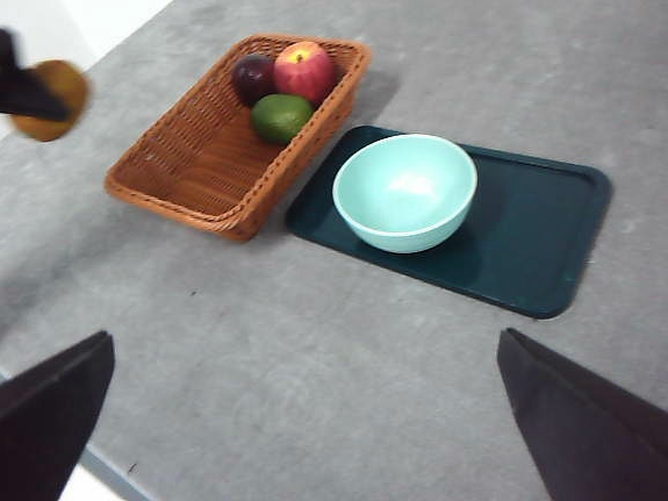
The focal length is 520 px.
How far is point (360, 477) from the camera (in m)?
0.359
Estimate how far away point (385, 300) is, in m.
0.444
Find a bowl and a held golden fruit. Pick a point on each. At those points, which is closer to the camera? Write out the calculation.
Bowl: at (406, 191), depth: about 49.5 cm
Held golden fruit: at (67, 79), depth: about 43.0 cm
Compare the depths: 43.0 < 49.5
Answer: held golden fruit
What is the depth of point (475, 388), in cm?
37.8
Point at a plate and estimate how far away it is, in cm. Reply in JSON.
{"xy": [539, 233], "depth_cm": 44.4}
